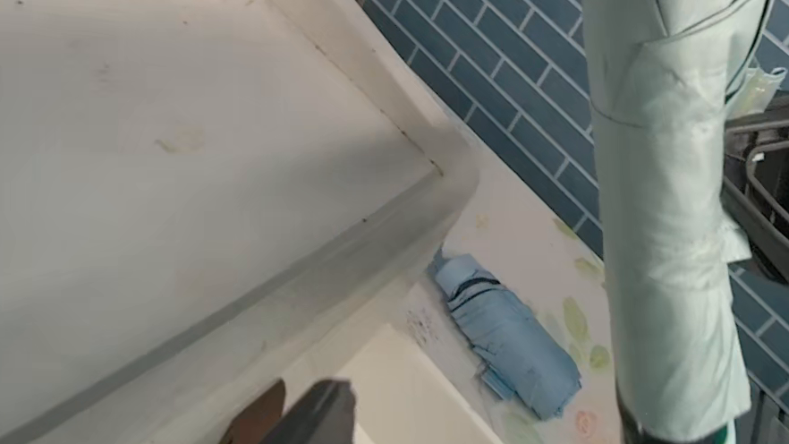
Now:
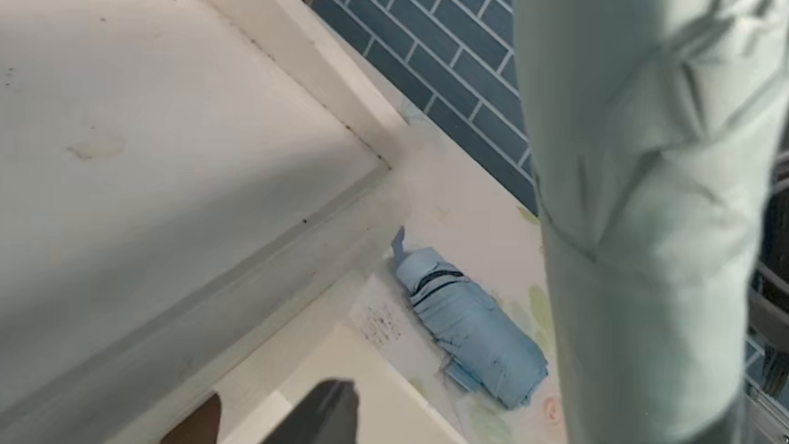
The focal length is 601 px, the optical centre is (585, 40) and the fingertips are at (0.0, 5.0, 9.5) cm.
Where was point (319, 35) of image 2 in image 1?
[378, 42]
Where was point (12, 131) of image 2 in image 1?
[107, 123]
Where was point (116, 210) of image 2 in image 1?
[197, 201]
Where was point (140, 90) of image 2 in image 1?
[218, 90]
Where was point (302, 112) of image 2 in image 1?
[361, 115]
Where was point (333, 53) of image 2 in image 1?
[390, 60]
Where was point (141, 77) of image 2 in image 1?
[219, 77]
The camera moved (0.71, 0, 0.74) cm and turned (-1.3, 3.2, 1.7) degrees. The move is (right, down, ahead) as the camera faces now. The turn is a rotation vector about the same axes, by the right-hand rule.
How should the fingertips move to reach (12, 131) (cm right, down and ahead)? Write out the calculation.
In image 1: (107, 123)
Lens distortion: small
Corrected for the turn = (107, 123) rotated by (1.3, -3.2, -1.7) degrees = (54, 128)
Shift in x = 54 - 12 = 42 px
Pixels from centre = 54 - 585 = -531 px
Depth = (focal length * move right - pixels from centre * move ahead) / shift = (601 * 0.71 - (-531) * 0.74) / 42 = (426.71 - (-392.94)) / 42 = 819.65 / 42 = 19.5 cm
Right of the camera ~ -18.6 cm
Down from the camera ~ 2.7 cm
Offset = (right, down, depth) - fingertips = (-18.6, 2.7, 19.5) - (0.0, 5.0, 9.5) = (-18.6, -2.3, 10.0) cm
If I closed now, would that point be between the fingertips? no
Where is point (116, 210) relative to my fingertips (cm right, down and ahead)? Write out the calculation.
In image 1: (197, 201)
Lens distortion: small
Corrected for the turn = (197, 201) rotated by (1.3, -3.2, -1.7) degrees = (155, 205)
Shift in x = 155 - 116 = 39 px
Pixels from centre = 155 - 585 = -430 px
Depth = (focal length * move right - pixels from centre * move ahead) / shift = (601 * 0.71 - (-430) * 0.74) / 39 = (426.71 - (-318.2)) / 39 = 744.91 / 39 = 19.1 cm
Right of the camera ~ -14.9 cm
Down from the camera ~ 5.0 cm
Offset = (right, down, depth) - fingertips = (-14.9, 5.0, 19.1) - (0.0, 5.0, 9.5) = (-14.9, 0.0, 9.6) cm
If I closed now, would that point be between the fingertips? no
